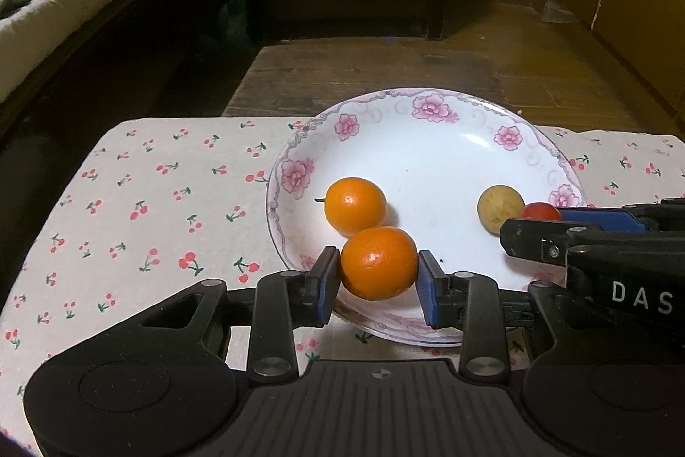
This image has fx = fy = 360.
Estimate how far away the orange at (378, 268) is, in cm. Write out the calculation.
True size ~ 2.9 cm
Endpoints: (378, 227), (378, 299)
Size in pixels = 299 - 227 = 72 px
Depth = focal length * true size / size in pixels = 360 * 2.9 / 72 = 14.5 cm
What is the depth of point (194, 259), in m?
0.195
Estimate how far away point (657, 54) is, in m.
0.632
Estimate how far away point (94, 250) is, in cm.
18.8
